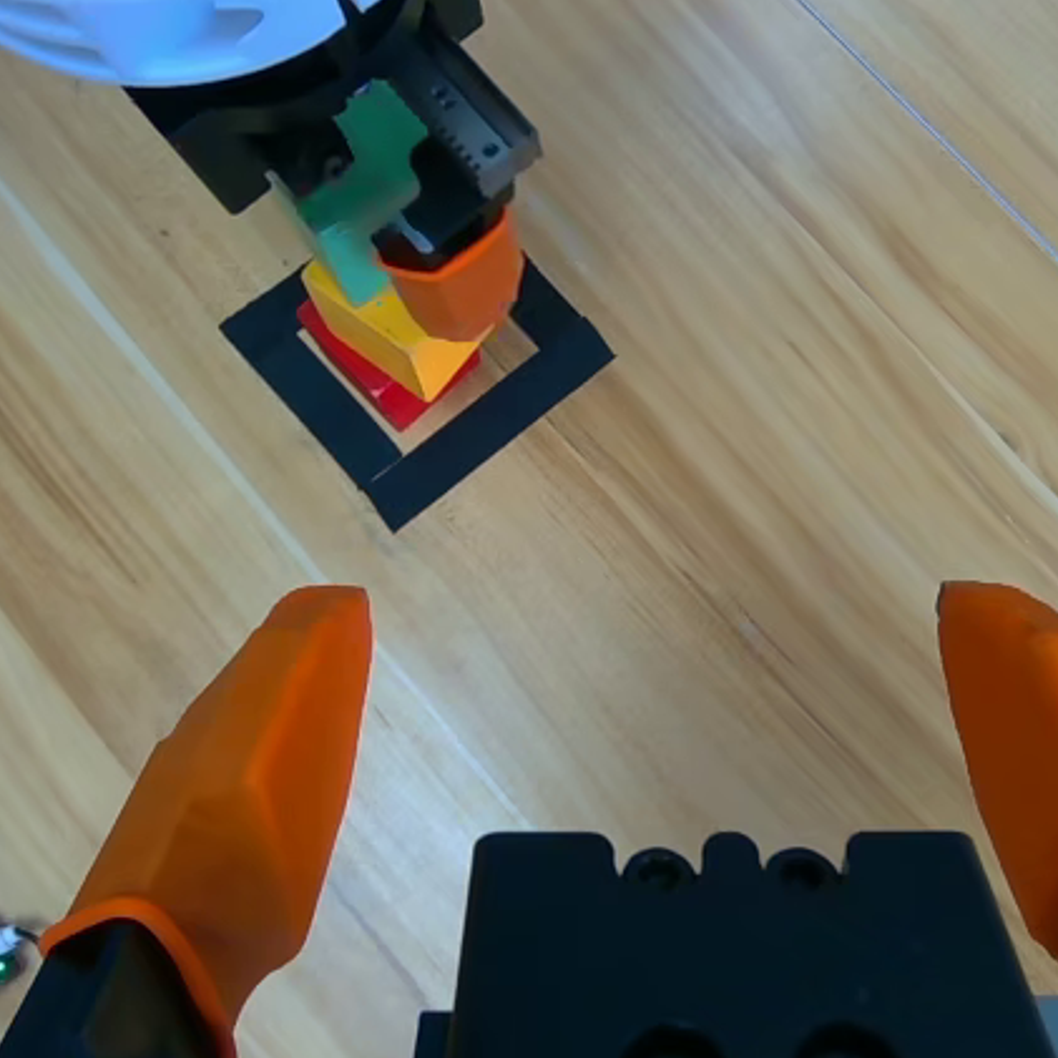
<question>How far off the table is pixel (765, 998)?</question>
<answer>Its height is 26.9 centimetres.</answer>
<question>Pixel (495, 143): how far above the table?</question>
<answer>It's 17.0 centimetres up.</answer>
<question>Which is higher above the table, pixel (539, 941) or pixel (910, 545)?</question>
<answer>It's pixel (539, 941).</answer>
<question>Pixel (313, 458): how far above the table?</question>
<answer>It's 0.0 centimetres up.</answer>
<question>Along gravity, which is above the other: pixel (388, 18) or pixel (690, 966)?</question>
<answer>Pixel (690, 966) is higher.</answer>
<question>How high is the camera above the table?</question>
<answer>It's 34.1 centimetres up.</answer>
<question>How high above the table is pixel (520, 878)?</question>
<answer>Its height is 26.0 centimetres.</answer>
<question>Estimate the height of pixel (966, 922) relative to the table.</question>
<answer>Its height is 26.5 centimetres.</answer>
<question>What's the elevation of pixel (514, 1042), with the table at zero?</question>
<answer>Its height is 27.0 centimetres.</answer>
